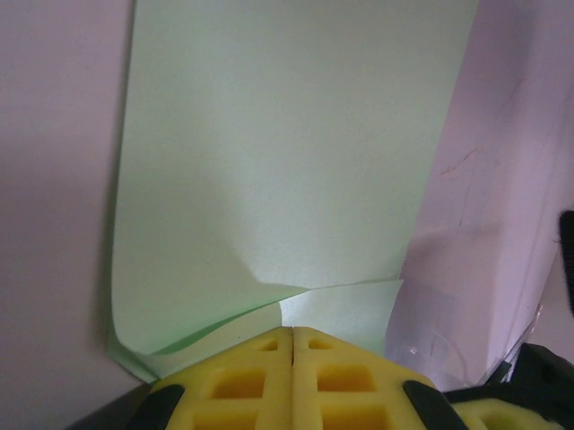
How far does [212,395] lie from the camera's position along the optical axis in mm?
65

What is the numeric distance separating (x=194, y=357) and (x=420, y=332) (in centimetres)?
13.4

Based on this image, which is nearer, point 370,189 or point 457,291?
point 370,189

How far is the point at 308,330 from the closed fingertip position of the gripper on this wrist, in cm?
0.9

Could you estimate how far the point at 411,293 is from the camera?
0.149 meters

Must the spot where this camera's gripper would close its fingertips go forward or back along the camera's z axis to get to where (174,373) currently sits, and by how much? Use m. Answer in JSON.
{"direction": "back", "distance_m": 0.025}

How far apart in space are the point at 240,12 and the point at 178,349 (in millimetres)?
64

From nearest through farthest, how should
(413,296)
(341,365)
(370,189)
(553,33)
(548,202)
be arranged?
1. (341,365)
2. (370,189)
3. (413,296)
4. (553,33)
5. (548,202)

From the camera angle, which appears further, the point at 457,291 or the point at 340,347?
the point at 457,291

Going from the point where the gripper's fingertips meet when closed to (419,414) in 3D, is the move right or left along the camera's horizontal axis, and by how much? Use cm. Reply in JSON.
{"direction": "right", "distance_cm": 1.9}

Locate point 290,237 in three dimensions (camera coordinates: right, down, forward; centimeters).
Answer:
(0.1, 0.6, 8.5)

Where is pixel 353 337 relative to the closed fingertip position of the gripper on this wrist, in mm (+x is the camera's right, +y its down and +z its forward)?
(21, 7, 28)

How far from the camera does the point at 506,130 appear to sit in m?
0.183

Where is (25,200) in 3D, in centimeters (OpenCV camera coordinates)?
(-3.5, -0.2, 4.6)

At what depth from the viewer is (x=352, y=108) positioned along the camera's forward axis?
0.290 ft

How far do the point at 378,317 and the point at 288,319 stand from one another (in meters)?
0.052

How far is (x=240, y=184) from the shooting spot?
0.070m

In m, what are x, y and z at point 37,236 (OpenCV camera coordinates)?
(-0.035, 0.003, 0.048)

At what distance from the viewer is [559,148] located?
0.302m

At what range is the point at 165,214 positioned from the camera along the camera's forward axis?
0.061 meters

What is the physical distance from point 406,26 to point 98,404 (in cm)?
11.3

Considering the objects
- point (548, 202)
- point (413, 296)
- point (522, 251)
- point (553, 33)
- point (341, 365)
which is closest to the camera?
point (341, 365)

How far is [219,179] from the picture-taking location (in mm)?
67

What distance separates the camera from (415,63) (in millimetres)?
103

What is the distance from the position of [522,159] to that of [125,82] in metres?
0.243

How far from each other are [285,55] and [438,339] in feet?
0.614
